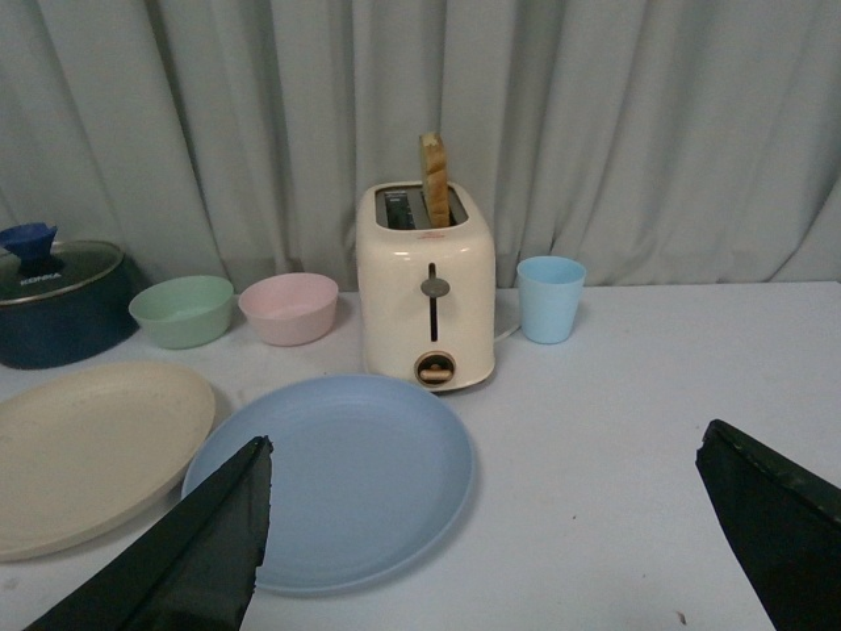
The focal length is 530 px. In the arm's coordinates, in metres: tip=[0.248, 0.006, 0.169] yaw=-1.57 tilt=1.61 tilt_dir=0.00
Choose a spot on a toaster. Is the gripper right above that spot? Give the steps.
Toaster: at (427, 279)
Going straight down, the gripper lands: below the image
Gap right in the image ≈ -0.006 m
Gap up in the image ≈ 0.341 m
Image right, in the arm's axes = (cos(yaw), sin(yaw)) = (cos(-1.57), sin(-1.57)) = (0.001, -1.000)
Image up, in the arm's axes = (-sin(yaw), cos(yaw)) = (1.000, 0.001)
Move = gap right × image right + gap up × image up = -0.006 × (0.001, -1.000) + 0.341 × (1.000, 0.001) = (0.341, 0.006) m
Goal = tip + move = (0.248, 0.006) + (0.341, 0.006) = (0.589, 0.012) m
Distance to move = √(0.341² + 0.006²) = 0.341 m
Lined up (within 0.02 m)? 0.341 ≥ 0.02, so no
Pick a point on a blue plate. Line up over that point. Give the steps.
Blue plate: at (372, 456)
Going straight down, the gripper lands: below the image
Gap right in the image ≈ -0.057 m
Gap up in the image ≈ 0.266 m
Image right, in the arm's axes = (cos(yaw), sin(yaw)) = (cos(-1.57), sin(-1.57)) = (0.001, -1.000)
Image up, in the arm's axes = (-sin(yaw), cos(yaw)) = (1.000, 0.001)
Move = gap right × image right + gap up × image up = -0.057 × (0.001, -1.000) + 0.266 × (1.000, 0.001) = (0.266, 0.057) m
Goal = tip + move = (0.248, 0.006) + (0.266, 0.057) = (0.514, 0.063) m
Distance to move = √(0.266² + 0.057²) = 0.272 m
Lined up to begin with (within 0.02 m)? 0.272 ≥ 0.02, so no
